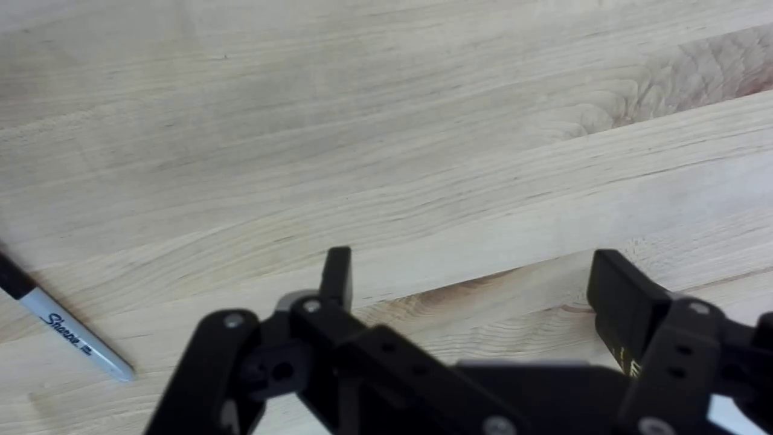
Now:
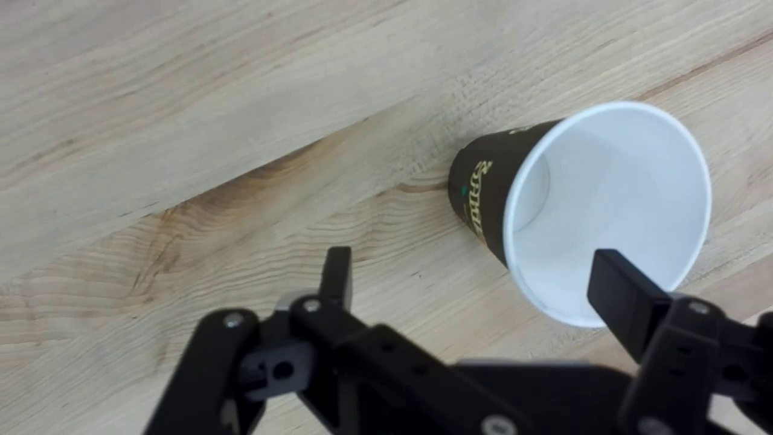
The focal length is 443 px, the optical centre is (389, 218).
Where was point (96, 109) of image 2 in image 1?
[372, 226]
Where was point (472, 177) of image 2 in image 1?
hidden
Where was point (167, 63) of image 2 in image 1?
[432, 202]
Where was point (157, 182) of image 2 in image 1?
[396, 280]
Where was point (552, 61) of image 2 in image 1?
[708, 237]
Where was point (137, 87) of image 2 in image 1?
[406, 216]
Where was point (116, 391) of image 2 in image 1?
hidden
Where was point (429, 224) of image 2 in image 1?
[574, 334]
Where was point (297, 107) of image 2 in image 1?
[511, 243]
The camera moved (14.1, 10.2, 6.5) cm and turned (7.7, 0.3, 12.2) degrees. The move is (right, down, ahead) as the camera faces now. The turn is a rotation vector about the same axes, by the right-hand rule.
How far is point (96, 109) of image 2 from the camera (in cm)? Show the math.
Match in image 1: (372, 226)
Lens distortion: small
With the camera's turn undone = (372, 226) rotated by (-7.7, -0.3, -12.2) degrees = (378, 289)
Parallax in x = 378 - 96 = 282 px
Pixels from centre = 378 - 389 = -11 px
Depth = (focal length × move right - pixels from centre × move ahead) / parallax = (443 × 14.1 - (-11) × 6.5) / 282 = (6246.3 - (-71.5)) / 282 = 6317.8 / 282 = 22.4 cm
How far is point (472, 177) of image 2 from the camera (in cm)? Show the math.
Match in image 1: hidden, so can't triangulate
Estimated depth ≈ 22.1 cm
